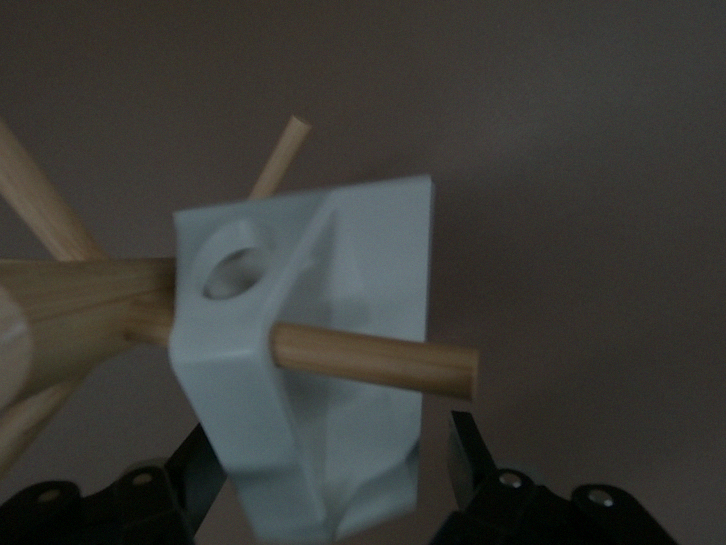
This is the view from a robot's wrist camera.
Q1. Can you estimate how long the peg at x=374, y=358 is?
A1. Around 1.7 inches

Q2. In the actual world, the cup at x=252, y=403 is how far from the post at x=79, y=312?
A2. Around 1.5 inches

